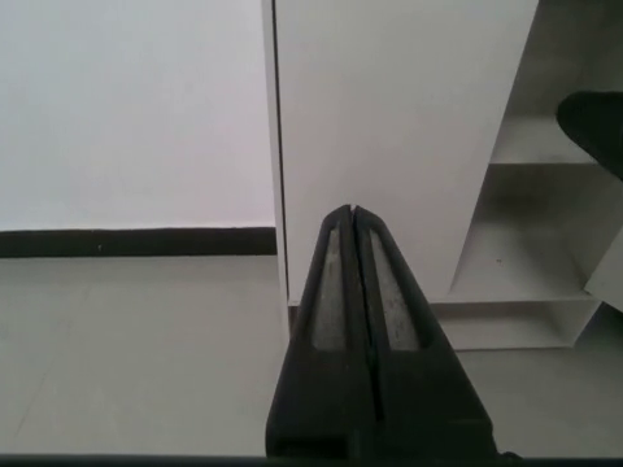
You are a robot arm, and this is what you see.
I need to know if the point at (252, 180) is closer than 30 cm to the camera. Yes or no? No.
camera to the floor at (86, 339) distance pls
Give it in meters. 0.625 m.
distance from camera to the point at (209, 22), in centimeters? 53.3 cm.
